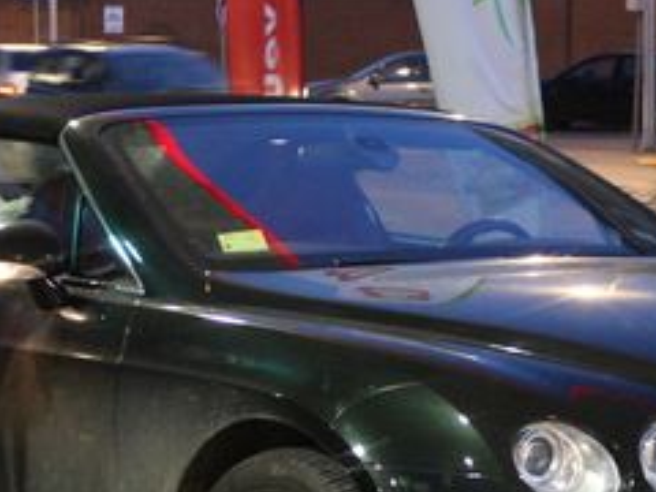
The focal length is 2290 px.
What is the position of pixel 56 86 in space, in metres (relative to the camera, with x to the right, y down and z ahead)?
(-3.38, -1.99, 28.92)

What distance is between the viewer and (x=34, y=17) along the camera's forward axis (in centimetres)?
5630

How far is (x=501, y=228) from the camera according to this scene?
594 centimetres

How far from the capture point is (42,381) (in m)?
5.59

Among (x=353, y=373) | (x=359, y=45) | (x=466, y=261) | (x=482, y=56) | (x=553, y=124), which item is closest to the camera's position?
(x=353, y=373)

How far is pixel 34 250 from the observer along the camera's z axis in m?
5.62

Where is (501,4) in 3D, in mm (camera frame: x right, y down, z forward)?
(1076, -1497, 14205)

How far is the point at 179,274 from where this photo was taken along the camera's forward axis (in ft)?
17.7

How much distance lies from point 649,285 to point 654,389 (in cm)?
87

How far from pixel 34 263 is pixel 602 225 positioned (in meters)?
1.55

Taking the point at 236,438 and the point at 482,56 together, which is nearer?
the point at 236,438

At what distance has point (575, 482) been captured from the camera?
4.41 meters

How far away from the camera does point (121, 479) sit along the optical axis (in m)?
5.33

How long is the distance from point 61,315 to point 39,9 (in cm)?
5226

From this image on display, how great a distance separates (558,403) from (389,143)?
65.5 inches

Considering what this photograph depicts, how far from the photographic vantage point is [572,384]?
14.9 feet

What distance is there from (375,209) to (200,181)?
0.45m

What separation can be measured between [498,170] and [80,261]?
1.23 m

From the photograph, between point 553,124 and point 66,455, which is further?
point 553,124

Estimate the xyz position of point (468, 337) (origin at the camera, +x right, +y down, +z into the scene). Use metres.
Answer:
(0.30, 0.19, 4.79)

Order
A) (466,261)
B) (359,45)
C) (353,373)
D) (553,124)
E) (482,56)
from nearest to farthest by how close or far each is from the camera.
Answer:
(353,373), (466,261), (482,56), (553,124), (359,45)

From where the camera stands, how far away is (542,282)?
5318 mm
